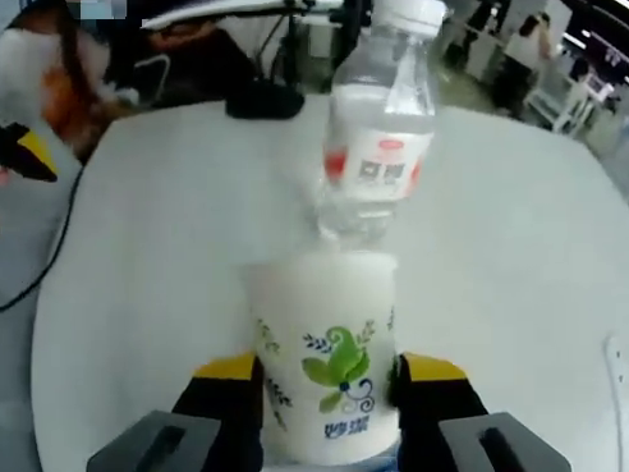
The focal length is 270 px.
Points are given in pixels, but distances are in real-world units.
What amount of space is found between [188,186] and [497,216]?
0.319 m

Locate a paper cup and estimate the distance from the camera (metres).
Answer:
(322, 351), 0.082 metres

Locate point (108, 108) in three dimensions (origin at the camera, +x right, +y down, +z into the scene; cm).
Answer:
(-61.6, -37.6, 56.1)

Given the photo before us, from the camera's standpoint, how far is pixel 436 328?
17.3cm

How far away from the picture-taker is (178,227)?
206 millimetres

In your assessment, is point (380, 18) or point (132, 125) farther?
point (132, 125)

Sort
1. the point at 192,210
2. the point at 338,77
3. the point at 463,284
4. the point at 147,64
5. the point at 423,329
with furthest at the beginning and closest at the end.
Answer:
the point at 147,64 → the point at 192,210 → the point at 463,284 → the point at 423,329 → the point at 338,77

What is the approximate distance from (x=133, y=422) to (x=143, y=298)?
9.2 cm

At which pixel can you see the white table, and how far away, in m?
(540,267), 0.210 m

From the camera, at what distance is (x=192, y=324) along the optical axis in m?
0.162

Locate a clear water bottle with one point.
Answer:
(376, 127)

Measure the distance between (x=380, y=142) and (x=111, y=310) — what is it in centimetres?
21.3

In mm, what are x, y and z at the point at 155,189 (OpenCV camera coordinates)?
(-155, -44, 228)

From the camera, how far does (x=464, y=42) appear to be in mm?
2700

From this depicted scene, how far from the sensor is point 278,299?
0.086m

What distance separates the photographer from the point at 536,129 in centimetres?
43.9

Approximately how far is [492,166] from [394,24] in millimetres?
301

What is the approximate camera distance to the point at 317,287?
8.6cm

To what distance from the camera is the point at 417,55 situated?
96mm

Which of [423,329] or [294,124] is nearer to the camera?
[423,329]
